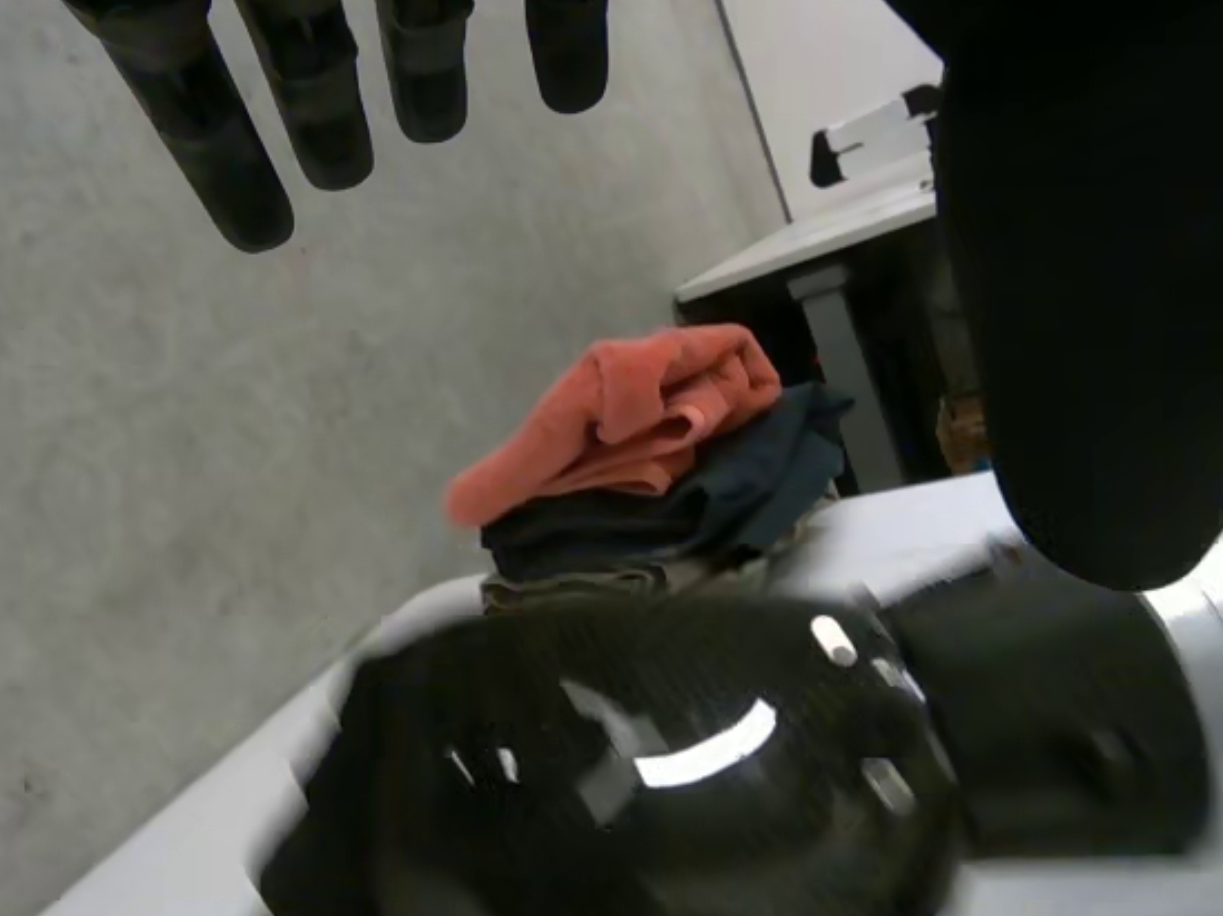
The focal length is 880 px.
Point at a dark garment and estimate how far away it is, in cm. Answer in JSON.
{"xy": [765, 471], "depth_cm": 58.9}
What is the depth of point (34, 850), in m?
0.597
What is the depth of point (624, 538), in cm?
59.3
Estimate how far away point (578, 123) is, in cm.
158.3
